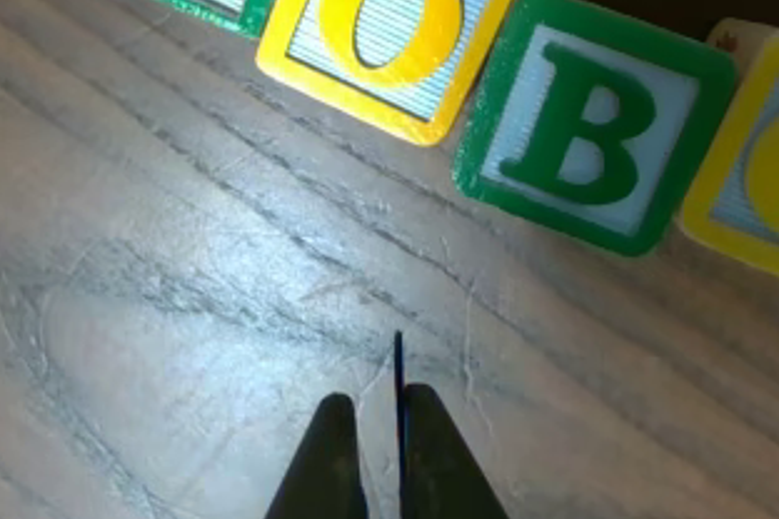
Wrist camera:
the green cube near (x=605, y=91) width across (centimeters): 3.0
